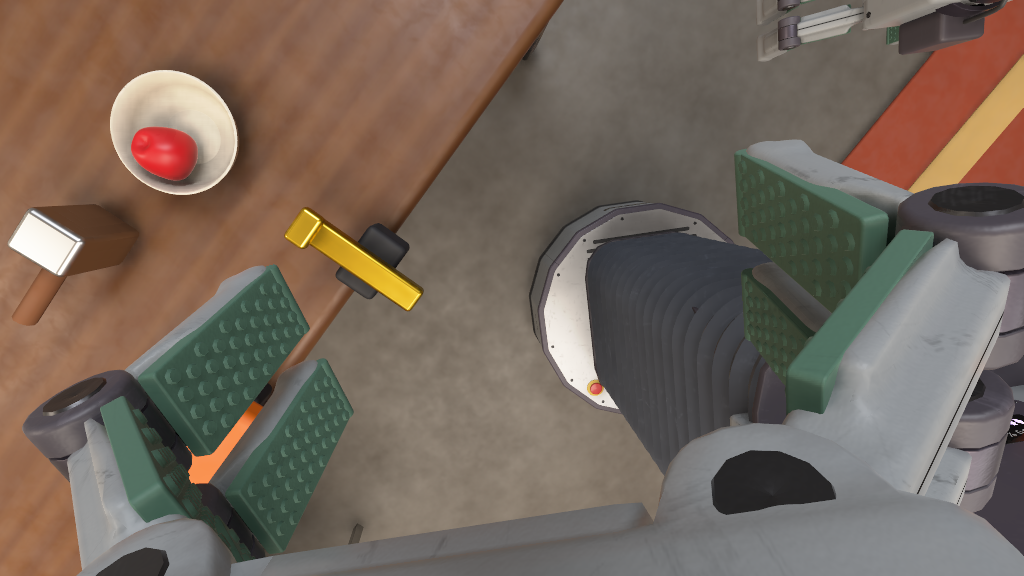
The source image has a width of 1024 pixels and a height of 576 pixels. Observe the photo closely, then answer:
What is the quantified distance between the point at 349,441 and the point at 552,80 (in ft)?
4.217

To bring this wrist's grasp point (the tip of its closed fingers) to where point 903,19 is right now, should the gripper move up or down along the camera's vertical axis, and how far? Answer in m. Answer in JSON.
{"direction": "up", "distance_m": 0.190}

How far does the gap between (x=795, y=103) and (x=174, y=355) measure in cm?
179.1

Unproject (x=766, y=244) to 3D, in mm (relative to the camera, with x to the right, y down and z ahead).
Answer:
(54, -9, 104)

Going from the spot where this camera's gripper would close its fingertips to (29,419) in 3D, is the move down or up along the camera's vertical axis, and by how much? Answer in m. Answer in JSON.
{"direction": "down", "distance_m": 0.018}

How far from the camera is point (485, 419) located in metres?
1.630

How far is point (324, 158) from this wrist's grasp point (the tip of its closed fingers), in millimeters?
645

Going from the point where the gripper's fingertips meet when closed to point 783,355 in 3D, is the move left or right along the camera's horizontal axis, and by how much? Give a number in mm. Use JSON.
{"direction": "right", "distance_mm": 58}

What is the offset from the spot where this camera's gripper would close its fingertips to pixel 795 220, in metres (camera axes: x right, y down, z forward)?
(0.050, -0.015, -0.040)

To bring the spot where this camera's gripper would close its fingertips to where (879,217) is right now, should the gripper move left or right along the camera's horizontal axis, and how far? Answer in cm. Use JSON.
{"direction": "right", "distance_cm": 5.0}

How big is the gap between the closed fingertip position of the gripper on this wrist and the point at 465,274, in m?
1.406

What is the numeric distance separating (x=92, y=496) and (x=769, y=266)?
5.25 inches

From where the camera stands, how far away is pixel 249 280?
0.117 metres

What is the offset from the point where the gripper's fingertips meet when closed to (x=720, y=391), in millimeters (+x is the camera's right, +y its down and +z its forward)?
(258, 126, 486)

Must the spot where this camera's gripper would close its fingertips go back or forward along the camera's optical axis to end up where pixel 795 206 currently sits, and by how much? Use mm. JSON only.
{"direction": "back", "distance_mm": 42}

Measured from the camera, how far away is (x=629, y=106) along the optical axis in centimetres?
146.9

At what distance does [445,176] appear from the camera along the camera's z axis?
1463 mm

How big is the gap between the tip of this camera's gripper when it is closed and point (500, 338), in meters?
1.459

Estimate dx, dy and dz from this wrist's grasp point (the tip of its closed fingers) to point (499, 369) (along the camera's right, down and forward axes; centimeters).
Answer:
(-4.1, 26.0, 147.0)

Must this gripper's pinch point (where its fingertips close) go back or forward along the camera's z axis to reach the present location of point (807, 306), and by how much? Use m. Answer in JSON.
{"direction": "back", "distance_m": 0.027}
